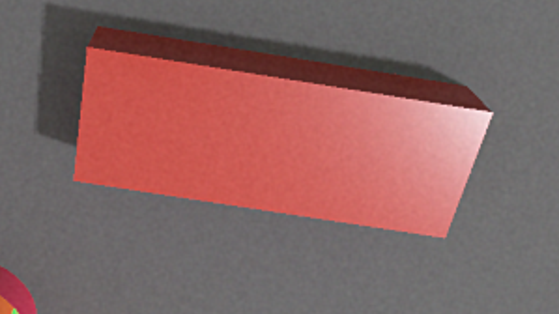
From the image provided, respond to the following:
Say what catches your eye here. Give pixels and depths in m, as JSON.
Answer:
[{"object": "block", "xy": [275, 133], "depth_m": 0.214}]

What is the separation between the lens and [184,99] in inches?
8.15

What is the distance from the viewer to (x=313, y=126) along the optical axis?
214mm

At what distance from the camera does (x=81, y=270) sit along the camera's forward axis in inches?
9.91

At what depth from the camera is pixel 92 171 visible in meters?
0.213

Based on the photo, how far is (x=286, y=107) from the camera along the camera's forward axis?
21.1 centimetres

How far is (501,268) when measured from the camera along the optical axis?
0.874 feet

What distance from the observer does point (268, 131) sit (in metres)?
0.213

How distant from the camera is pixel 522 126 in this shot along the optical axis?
24.6 cm
